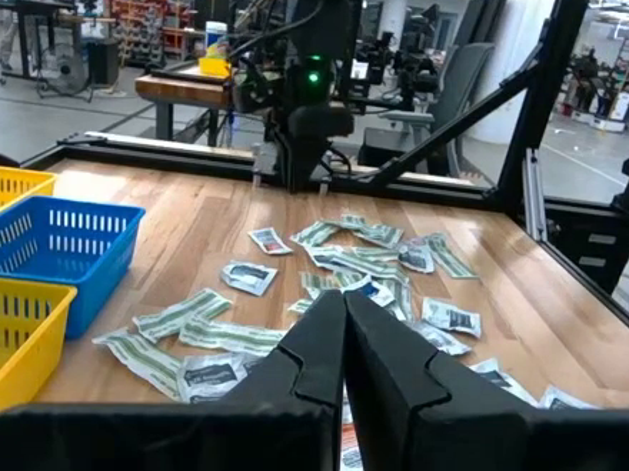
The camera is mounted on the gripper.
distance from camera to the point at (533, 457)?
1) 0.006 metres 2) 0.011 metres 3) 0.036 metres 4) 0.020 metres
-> 3
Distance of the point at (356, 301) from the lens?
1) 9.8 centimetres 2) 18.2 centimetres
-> 1
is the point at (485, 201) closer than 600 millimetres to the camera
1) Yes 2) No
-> 2
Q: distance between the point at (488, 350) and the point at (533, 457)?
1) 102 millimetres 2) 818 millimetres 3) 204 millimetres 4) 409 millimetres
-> 4
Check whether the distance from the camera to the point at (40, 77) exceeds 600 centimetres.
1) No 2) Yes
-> 1
